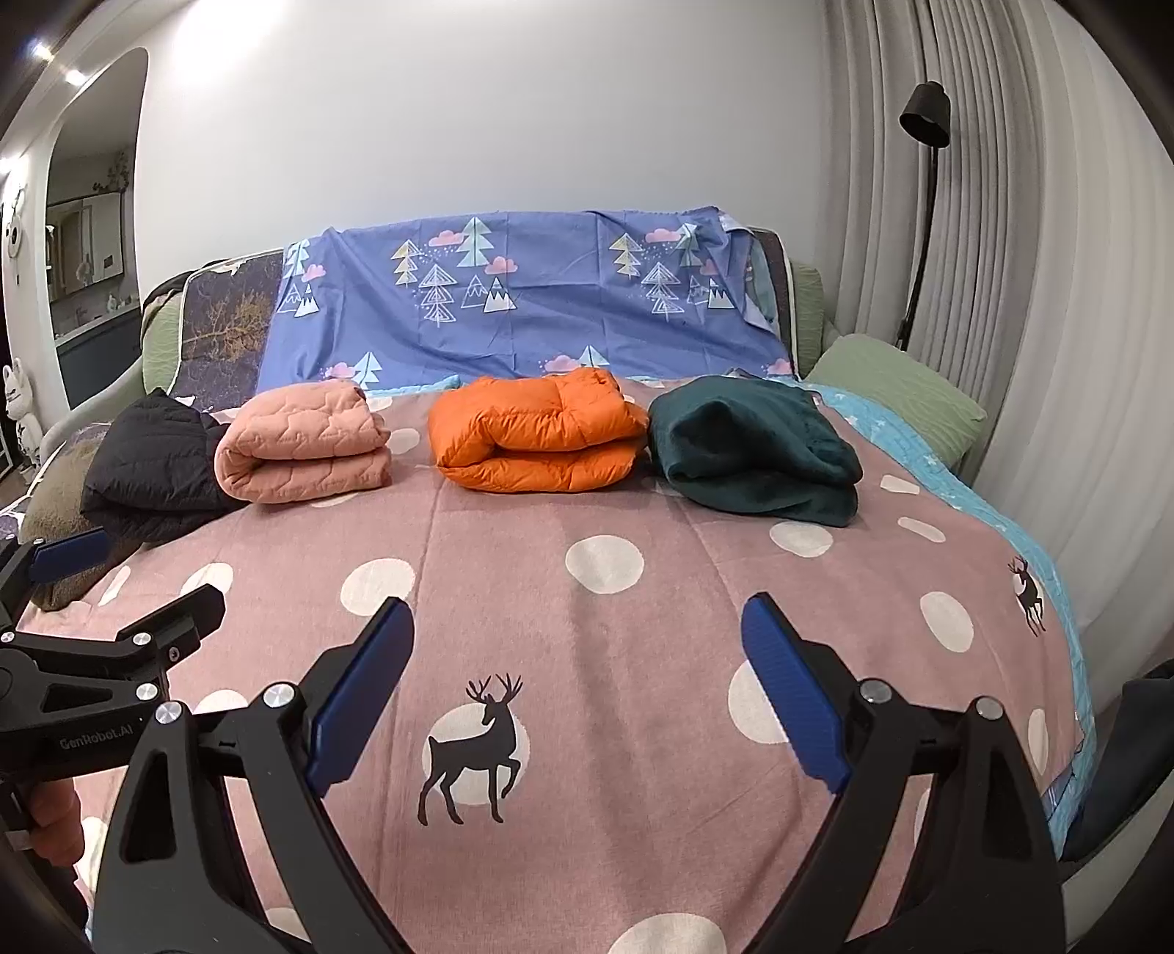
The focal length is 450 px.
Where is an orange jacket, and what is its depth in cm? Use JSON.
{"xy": [569, 432], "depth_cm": 47.4}
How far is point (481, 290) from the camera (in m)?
1.086
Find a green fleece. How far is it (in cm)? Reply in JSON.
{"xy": [739, 445], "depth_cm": 45.4}
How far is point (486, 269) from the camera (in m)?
1.082
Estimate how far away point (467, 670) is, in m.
0.292
